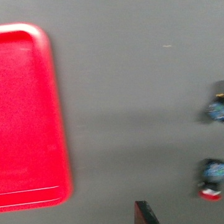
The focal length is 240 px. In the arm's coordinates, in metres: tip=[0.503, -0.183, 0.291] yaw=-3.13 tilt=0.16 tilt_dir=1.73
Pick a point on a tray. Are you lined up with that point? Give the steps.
Tray: at (57, 130)
Where the gripper would land: (71, 121)
Offset right in the picture ≈ -0.024 m
Offset up in the picture ≈ -0.011 m
Picture right, in the arm's axes = (cos(yaw), sin(yaw)) = (cos(-3.13), sin(-3.13)) = (-1.000, -0.012)
Picture up, in the arm's axes = (-sin(yaw), cos(yaw)) = (0.012, -1.000)
Move = offset right · picture right + offset up · picture up = -0.024 · (-1.000, -0.012) + (-0.011) · (0.012, -1.000) = (0.024, 0.011) m
Target = tip + move = (0.503, -0.183) + (0.024, 0.011) = (0.527, -0.172) m
Length of the move = √(0.024² + 0.011²) = 0.026 m
Lined up (within 0.02 m)? 0.026 ≥ 0.02, so no
